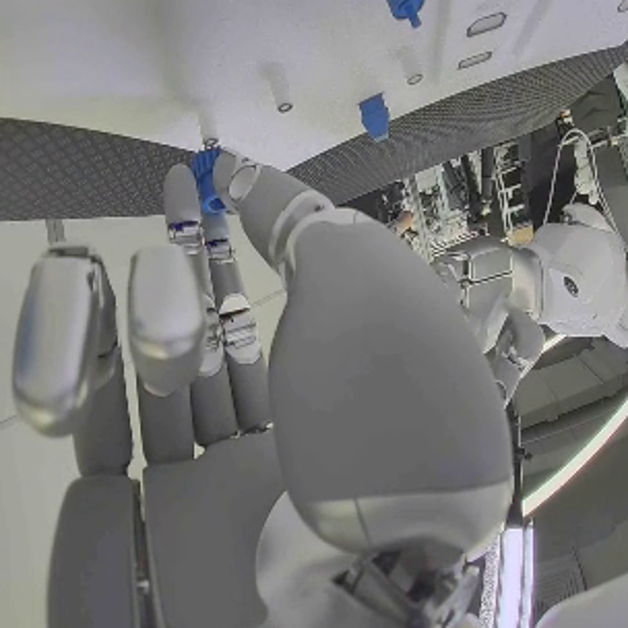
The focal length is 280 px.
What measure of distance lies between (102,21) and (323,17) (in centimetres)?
8.4

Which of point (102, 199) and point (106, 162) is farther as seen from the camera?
point (102, 199)

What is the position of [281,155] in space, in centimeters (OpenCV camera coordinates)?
(-2.7, -10.9, 22.4)

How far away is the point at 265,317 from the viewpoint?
1.261 metres

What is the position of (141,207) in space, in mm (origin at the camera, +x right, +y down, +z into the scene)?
(-164, -78, 224)

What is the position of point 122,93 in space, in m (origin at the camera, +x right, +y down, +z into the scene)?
(-0.081, -0.073, 0.084)

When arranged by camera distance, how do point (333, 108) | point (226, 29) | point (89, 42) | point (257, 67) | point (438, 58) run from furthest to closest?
point (333, 108) → point (438, 58) → point (257, 67) → point (226, 29) → point (89, 42)

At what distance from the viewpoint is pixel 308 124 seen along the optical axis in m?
0.185

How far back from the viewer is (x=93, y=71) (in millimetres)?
65

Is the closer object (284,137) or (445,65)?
(445,65)

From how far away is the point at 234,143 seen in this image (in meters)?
0.173

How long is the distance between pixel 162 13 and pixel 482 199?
0.785 meters

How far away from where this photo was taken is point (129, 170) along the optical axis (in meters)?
0.150

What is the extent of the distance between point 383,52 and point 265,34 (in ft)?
0.232

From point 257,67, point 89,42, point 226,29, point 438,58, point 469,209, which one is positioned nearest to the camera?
point 89,42

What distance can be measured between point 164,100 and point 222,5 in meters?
0.054

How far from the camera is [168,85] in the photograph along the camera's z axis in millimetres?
93

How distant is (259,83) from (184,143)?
6.2 centimetres

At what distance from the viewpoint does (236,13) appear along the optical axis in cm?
7.2

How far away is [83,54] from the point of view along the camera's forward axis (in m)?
0.056

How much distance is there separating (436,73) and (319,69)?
91mm

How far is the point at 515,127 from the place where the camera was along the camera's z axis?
36.3 centimetres

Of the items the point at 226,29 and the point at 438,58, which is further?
the point at 438,58
